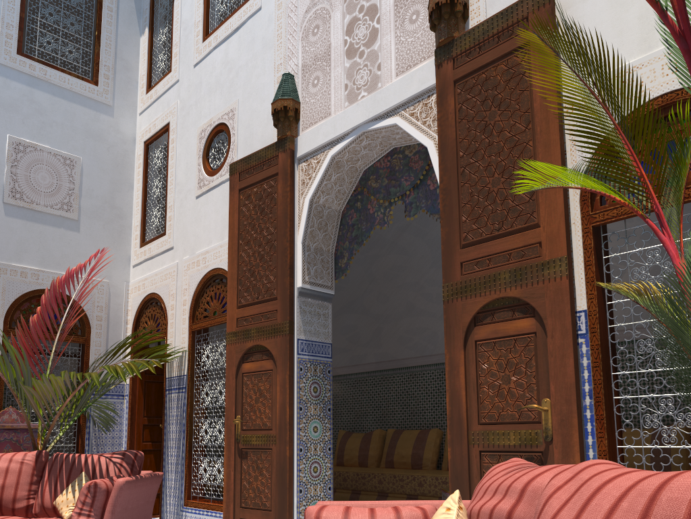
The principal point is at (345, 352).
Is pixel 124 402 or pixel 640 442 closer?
pixel 640 442

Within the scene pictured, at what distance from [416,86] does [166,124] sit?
110 inches

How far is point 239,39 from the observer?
4.20 m

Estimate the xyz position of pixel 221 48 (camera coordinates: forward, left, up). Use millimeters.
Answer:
(4374, 916, 2251)

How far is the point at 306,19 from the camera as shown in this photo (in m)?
3.63

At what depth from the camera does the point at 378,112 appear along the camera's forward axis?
3081mm

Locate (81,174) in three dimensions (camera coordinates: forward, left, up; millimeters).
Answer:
(4961, 2211, 1494)

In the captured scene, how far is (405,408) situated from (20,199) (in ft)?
12.3

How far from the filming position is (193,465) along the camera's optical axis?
4201 millimetres

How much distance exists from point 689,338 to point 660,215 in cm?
38

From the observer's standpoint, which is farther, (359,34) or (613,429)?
(359,34)

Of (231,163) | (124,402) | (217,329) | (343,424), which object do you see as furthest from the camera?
(217,329)

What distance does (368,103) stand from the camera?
124 inches

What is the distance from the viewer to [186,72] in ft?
15.6

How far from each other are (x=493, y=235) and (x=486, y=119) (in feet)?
1.70

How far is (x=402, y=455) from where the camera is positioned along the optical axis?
211 inches

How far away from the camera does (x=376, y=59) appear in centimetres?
315

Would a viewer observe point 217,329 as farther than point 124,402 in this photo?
Yes

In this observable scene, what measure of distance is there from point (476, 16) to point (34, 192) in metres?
3.65

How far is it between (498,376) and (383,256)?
13.0 ft

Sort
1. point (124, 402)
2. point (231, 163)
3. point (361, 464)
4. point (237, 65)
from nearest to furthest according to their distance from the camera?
point (231, 163), point (237, 65), point (124, 402), point (361, 464)

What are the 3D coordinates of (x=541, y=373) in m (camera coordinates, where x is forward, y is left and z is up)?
(2.25, -0.75, -0.08)

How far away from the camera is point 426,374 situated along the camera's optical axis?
5.63 m
